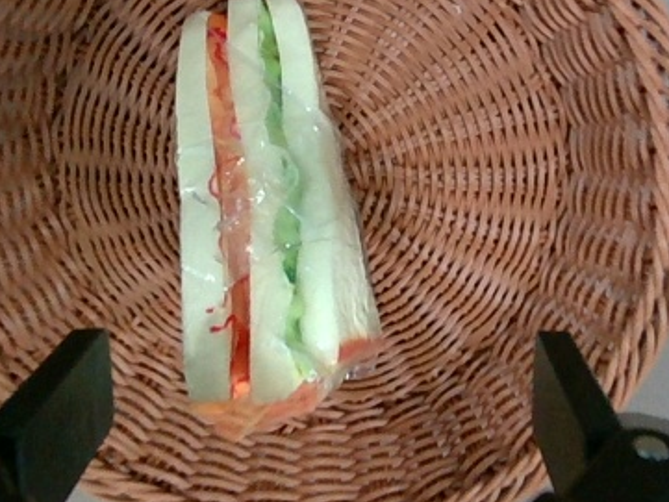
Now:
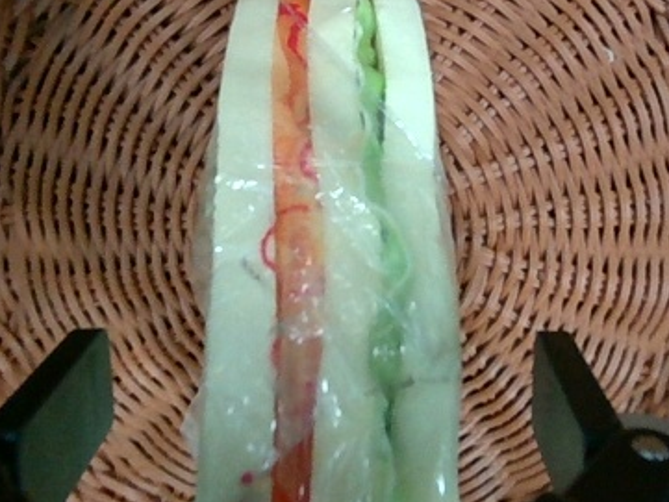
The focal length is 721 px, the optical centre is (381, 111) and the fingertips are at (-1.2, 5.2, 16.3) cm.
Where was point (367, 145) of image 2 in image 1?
[269, 110]
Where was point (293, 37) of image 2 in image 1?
[218, 50]
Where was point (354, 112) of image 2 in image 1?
[260, 90]
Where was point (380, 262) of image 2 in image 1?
[282, 179]
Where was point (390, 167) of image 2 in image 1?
[287, 120]
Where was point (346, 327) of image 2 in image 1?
[260, 219]
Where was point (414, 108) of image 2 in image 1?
[301, 80]
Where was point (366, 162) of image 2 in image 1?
[268, 120]
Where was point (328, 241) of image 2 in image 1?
[249, 173]
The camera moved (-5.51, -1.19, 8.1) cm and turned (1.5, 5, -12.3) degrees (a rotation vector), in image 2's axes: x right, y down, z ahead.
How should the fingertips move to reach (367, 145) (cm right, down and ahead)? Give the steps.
Match in image 1: (269, 110)
Lens distortion: small
Corrected for the turn = (269, 110) rotated by (-1.5, -5, 12.3) degrees = (205, 98)
Parallax in x = 205 - 367 = -162 px
Pixels from centre = 205 - 381 = -176 px
Depth = (focal length · move right - pixels from centre · move ahead) / parallax = (721 · (-5.51) - (-176) · 8.1) / (-162) = (-3972.71 - (-1425.6)) / (-162) = -2547.11 / (-162) = 15.7 cm
Right of the camera = (x - centre x) · depth / focal length = (367 - 381) · 15.7 / 721 = -0.3 cm
Down from the camera = (y - centre y) · depth / focal length = (145 - 111) · 15.7 / 721 = 0.7 cm
From the fingertips = (right, down, depth) - fingertips = (-0.3, 0.7, 15.7) - (-1.2, 5.2, 16.3) = (0.9, -4.5, -0.6) cm
Between the fingers? no
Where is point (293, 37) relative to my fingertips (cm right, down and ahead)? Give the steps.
Match in image 1: (218, 50)
Lens distortion: small
Corrected for the turn = (218, 50) rotated by (-1.5, -5, 12.3) degrees = (167, 27)
Parallax in x = 167 - 293 = -126 px
Pixels from centre = 167 - 381 = -214 px
Depth = (focal length · move right - pixels from centre · move ahead) / parallax = (721 · (-5.51) - (-214) · 8.1) / (-126) = (-3972.71 - (-1733.4)) / (-126) = -2239.31 / (-126) = 17.8 cm
Right of the camera = (x - centre x) · depth / focal length = (293 - 381) · 17.8 / 721 = -2.2 cm
Down from the camera = (y - centre y) · depth / focal length = (37 - 111) · 17.8 / 721 = -1.8 cm
From the fingertips = (right, down, depth) - fingertips = (-2.2, -1.8, 17.8) - (-1.2, 5.2, 16.3) = (-1.0, -7.0, 1.5) cm
Between the fingers? no
